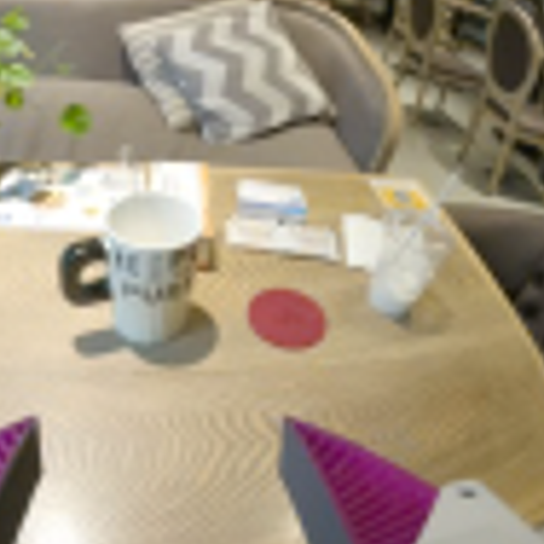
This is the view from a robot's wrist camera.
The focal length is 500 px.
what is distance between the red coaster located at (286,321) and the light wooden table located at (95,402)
About 22.6 centimetres.

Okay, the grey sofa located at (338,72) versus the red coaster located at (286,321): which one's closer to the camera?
The red coaster.

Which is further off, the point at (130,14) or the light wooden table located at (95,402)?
The point at (130,14).

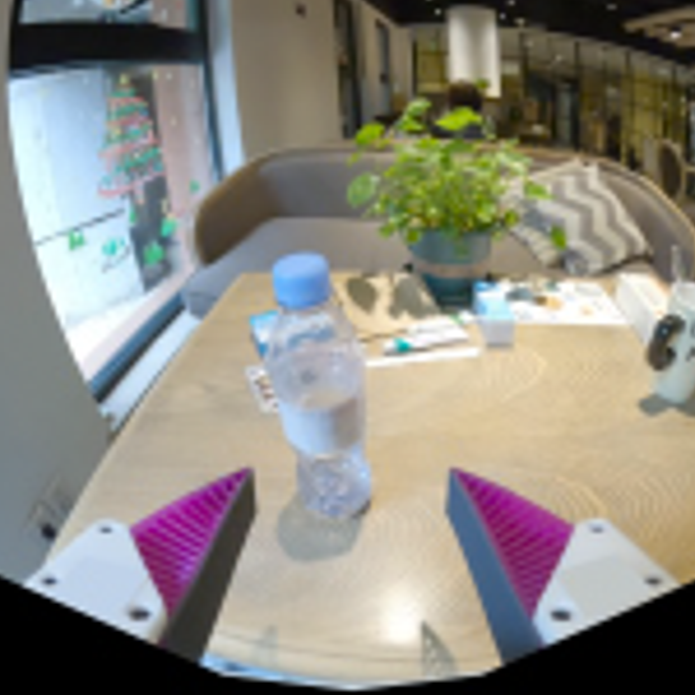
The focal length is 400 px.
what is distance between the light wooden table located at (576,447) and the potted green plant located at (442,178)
About 39.1 centimetres.

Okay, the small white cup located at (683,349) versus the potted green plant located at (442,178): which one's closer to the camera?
The small white cup.

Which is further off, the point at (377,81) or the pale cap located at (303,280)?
The point at (377,81).

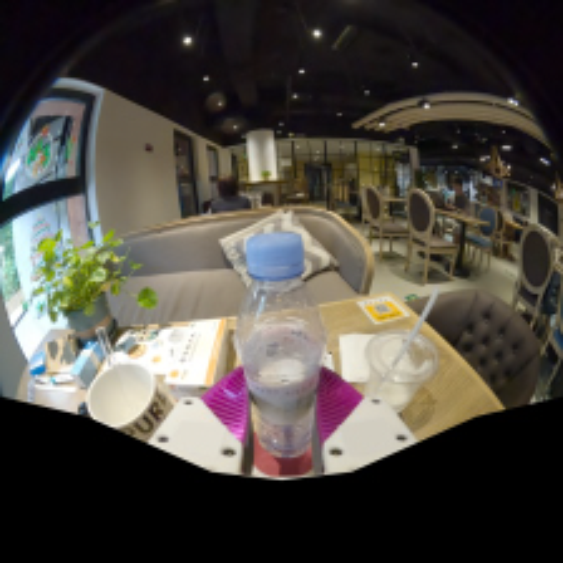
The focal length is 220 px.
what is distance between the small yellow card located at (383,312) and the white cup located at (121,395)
About 50.1 centimetres.

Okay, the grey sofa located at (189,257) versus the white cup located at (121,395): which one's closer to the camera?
The white cup.

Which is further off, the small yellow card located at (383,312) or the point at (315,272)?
The point at (315,272).

